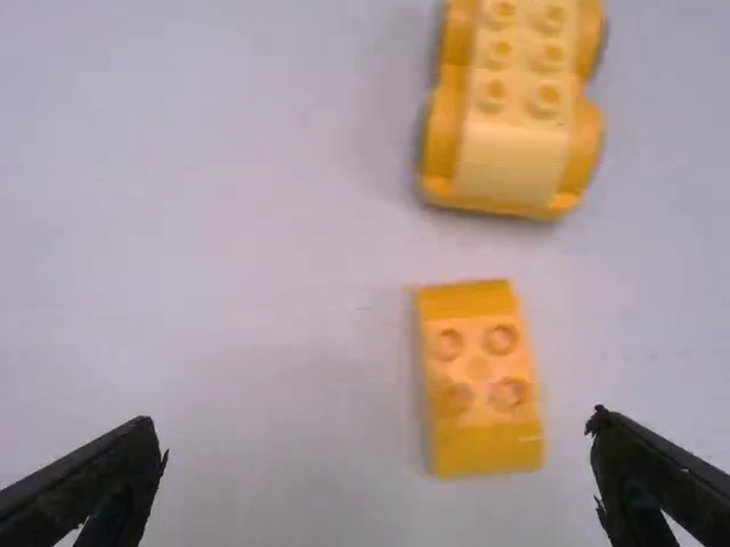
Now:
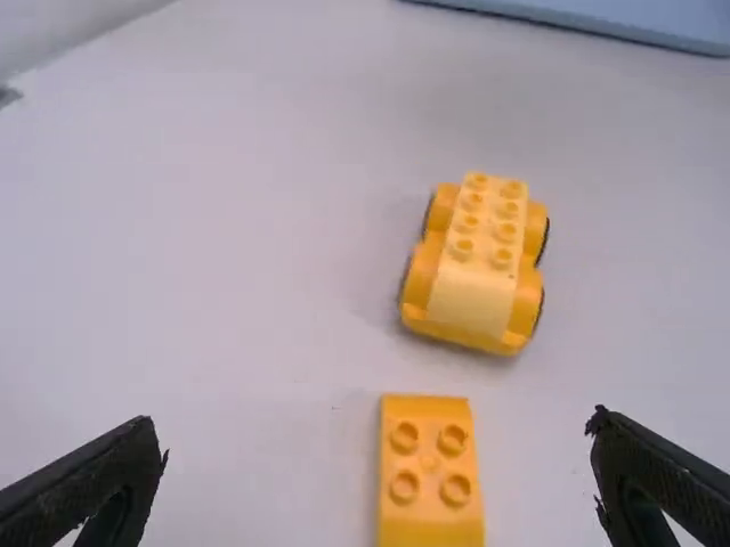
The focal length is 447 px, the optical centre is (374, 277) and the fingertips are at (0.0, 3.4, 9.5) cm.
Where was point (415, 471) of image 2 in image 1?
[462, 379]
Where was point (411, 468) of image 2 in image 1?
[457, 377]
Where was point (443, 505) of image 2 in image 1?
[497, 410]
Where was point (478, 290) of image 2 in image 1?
[518, 151]
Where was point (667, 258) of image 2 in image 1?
out of view
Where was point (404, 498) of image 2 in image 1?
[453, 409]
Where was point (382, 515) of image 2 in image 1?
[432, 428]
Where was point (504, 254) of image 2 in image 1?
[550, 94]
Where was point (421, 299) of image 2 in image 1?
[446, 169]
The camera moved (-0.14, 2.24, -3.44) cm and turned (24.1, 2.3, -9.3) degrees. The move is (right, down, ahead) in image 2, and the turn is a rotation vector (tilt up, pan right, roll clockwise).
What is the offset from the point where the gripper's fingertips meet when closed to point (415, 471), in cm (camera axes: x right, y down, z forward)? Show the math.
Same point in image 1: (462, 379)
Lens distortion: small
Without the rotation = (462, 379) rotated by (-24.1, -2.3, 9.3) degrees = (422, 627)
Parallax in y = 627 − 471 = 156 px
Pixels from centre = 627 − 277 = 350 px
Depth = (focal length × move down − pixels from centre × move ahead) ÷ parallax = (447 × 2.24 − 350 × (-3.44)) ÷ 156 = (1001.28 − (-1204)) ÷ 156 = 2205.28 ÷ 156 = 14.1 cm
Right of the camera = (x − centre x) × depth ÷ focal length = (415 − 374) × 14.1 ÷ 447 = 1.3 cm
Down from the camera = (y − centre y) × depth ÷ focal length = (471 − 277) × 14.1 ÷ 447 = 6.1 cm
From the fingertips = (right, down, depth) − fingertips = (1.3, 6.1, 14.1) − (0.0, 3.4, 9.5) = (1.3, 2.7, 4.6) cm
Between the fingers? no
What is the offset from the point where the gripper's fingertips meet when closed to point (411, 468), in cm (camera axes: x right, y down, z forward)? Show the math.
Same point in image 1: (457, 377)
Lens distortion: small
Without the rotation = (457, 377) rotated by (-24.1, -2.3, 9.3) degrees = (416, 623)
Parallax in y = 623 − 468 = 155 px
Pixels from centre = 623 − 277 = 346 px
Depth = (focal length × move down − pixels from centre × move ahead) ÷ parallax = (447 × 2.24 − 346 × (-3.44)) ÷ 155 = (1001.28 − (-1190.24)) ÷ 155 = 2191.52 ÷ 155 = 14.1 cm
Right of the camera = (x − centre x) × depth ÷ focal length = (411 − 374) × 14.1 ÷ 447 = 1.2 cm
Down from the camera = (y − centre y) × depth ÷ focal length = (468 − 277) × 14.1 ÷ 447 = 6.0 cm
From the fingertips = (right, down, depth) − fingertips = (1.2, 6.0, 14.1) − (0.0, 3.4, 9.5) = (1.2, 2.6, 4.6) cm
Between the fingers? no
